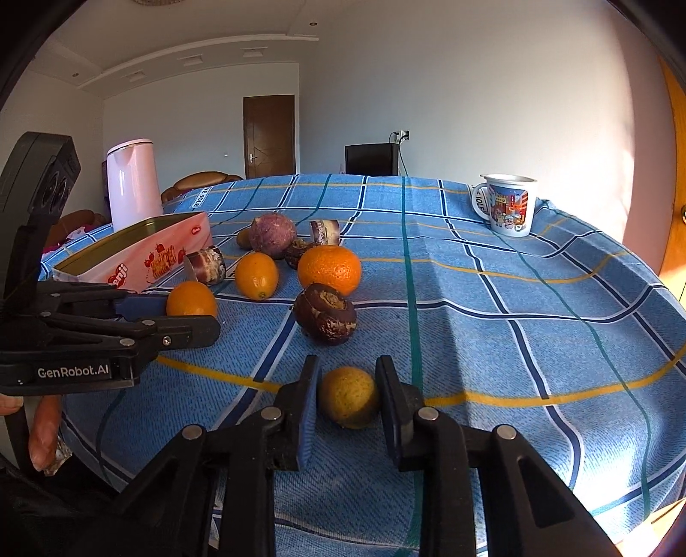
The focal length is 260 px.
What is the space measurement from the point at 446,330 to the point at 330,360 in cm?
7.0

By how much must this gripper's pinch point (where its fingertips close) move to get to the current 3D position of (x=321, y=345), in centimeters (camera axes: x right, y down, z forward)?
(-1.5, -0.8, 1.9)

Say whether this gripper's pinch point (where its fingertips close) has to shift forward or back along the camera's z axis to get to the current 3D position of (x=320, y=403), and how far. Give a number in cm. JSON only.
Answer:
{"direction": "back", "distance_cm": 3.0}

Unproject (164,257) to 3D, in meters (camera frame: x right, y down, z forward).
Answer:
(-0.197, -0.041, 0.235)

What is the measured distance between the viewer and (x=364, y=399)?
0.303ft

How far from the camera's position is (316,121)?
9.996 feet

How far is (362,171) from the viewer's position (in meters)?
1.883

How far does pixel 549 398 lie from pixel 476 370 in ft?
0.156

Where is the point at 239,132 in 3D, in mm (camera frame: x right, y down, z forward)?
(-1728, -2653, 3434)

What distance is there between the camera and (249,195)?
51.1 cm

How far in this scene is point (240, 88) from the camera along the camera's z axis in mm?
3033

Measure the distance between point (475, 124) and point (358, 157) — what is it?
106.8 cm

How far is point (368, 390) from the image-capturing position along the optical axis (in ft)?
0.310

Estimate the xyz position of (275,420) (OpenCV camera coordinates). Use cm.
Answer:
(-2.1, 3.8, 7.1)

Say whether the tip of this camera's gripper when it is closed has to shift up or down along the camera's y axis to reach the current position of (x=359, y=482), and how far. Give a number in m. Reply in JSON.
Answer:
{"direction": "down", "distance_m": 0.031}

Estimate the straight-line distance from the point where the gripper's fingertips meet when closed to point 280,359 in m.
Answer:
0.038

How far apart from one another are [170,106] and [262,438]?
4.842 metres

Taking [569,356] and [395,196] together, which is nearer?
[569,356]

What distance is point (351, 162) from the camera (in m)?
2.015

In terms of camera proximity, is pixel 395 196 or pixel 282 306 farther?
pixel 395 196

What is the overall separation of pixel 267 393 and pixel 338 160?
117.74 inches

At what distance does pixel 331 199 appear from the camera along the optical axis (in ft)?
1.567

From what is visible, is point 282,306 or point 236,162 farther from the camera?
point 236,162

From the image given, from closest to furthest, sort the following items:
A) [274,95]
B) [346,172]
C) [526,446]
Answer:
1. [526,446]
2. [346,172]
3. [274,95]

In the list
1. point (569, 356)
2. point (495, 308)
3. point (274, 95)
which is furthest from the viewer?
point (274, 95)

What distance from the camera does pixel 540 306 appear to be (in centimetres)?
18.0

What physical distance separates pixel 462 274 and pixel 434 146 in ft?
4.967
